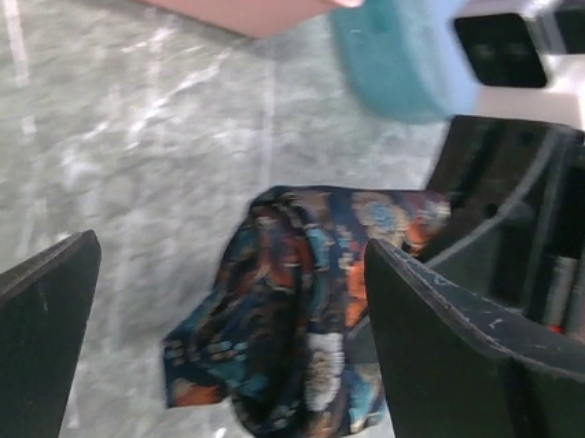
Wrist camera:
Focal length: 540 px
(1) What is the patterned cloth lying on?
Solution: The patterned cloth is lying on a grey, mottled surface.
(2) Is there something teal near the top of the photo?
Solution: Yes, there's a teal object near the top.
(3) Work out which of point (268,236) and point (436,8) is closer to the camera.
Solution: Pretty sure it's point (268,236).
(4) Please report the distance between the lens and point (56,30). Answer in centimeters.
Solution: I'd say 26.7 centimetres.
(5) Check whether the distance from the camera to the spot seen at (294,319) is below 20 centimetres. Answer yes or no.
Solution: Yes.
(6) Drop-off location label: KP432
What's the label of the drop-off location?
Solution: The drop-off location label is KP432.
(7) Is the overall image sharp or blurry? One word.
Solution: Blurry
